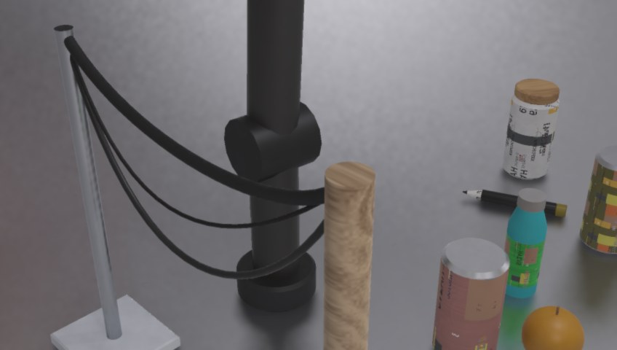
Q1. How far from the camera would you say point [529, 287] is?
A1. 89.1 centimeters

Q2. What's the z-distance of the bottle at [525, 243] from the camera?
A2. 86.0 centimeters

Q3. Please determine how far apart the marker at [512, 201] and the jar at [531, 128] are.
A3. 10.9 centimeters

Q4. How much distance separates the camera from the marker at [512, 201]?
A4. 105.5 centimeters

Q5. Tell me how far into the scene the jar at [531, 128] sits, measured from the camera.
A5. 108.2 centimeters

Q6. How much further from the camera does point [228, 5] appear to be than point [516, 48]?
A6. 24.3 centimeters

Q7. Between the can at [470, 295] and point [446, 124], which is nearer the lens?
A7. the can at [470, 295]

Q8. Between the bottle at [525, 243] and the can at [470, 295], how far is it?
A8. 14.5 centimeters

